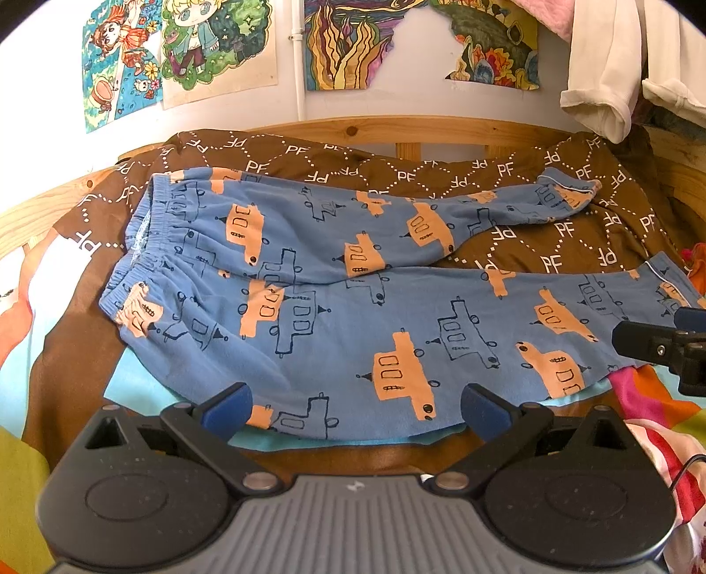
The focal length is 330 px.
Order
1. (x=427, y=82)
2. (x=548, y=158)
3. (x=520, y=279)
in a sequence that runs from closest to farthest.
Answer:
(x=520, y=279), (x=548, y=158), (x=427, y=82)

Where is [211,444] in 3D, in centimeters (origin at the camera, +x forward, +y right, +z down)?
(7.2, -3.7, 3.5)

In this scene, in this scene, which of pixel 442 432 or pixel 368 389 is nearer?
pixel 442 432

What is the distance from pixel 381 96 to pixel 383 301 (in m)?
0.485

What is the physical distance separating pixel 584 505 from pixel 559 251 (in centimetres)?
39.5

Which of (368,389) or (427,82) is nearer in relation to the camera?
(368,389)

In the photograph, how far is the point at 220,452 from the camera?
0.068 m

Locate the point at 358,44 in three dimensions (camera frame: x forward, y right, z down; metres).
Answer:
(0.498, 0.003, -0.521)

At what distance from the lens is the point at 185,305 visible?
243 millimetres

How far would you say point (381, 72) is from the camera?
1.750ft

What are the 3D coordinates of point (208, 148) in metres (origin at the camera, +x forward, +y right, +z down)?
(0.412, -0.222, -0.236)

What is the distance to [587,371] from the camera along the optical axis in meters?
0.215

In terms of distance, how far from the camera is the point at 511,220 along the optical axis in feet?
1.213

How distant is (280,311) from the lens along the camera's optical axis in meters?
0.304

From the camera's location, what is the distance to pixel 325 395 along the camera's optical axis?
0.233m

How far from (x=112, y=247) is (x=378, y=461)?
1.014 ft

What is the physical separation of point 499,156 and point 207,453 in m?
0.685

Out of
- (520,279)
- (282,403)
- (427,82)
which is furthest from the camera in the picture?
(427,82)

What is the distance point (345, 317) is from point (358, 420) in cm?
11.2

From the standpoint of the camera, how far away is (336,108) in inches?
22.42

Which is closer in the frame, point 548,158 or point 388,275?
point 388,275

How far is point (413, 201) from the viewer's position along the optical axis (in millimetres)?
411

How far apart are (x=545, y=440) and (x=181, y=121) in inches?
30.11
